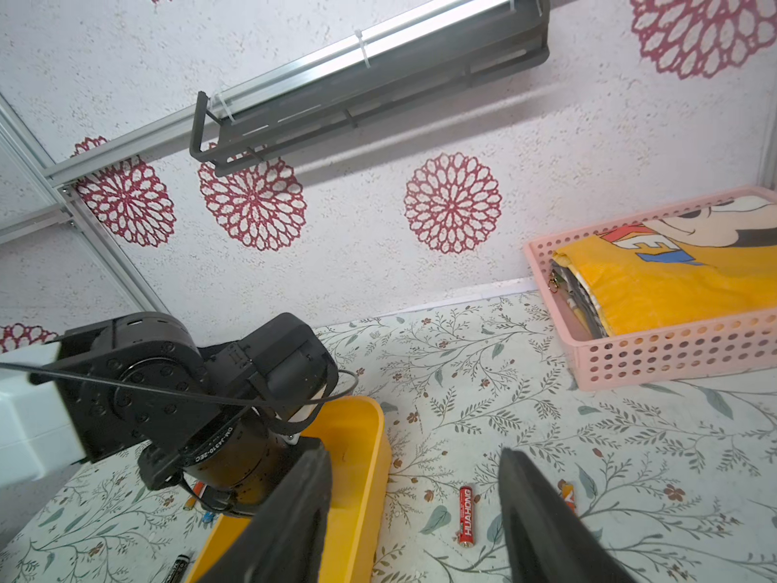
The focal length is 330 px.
From the tips of the fingers, how far is it to the basket at (749, 338) (cm)? Return JSON.
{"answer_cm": 41.7}

